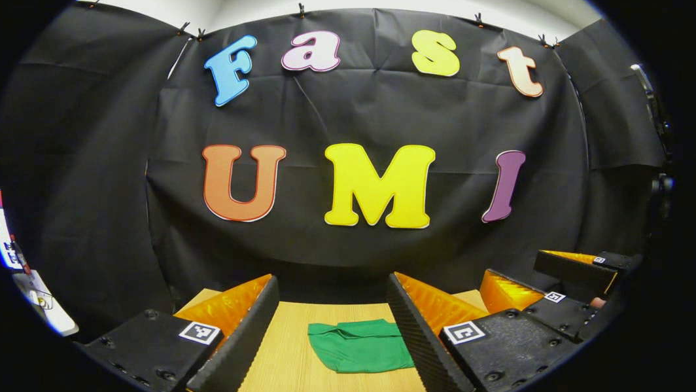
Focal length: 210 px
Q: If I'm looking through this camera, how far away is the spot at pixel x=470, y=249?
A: 26.3 inches
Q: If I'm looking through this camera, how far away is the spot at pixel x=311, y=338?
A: 17.1 inches
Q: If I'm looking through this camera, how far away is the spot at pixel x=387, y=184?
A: 24.0 inches
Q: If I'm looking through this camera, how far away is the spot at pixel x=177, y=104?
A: 21.8 inches
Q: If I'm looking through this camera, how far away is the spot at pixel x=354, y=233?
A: 24.4 inches
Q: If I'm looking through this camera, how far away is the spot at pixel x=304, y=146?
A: 23.3 inches
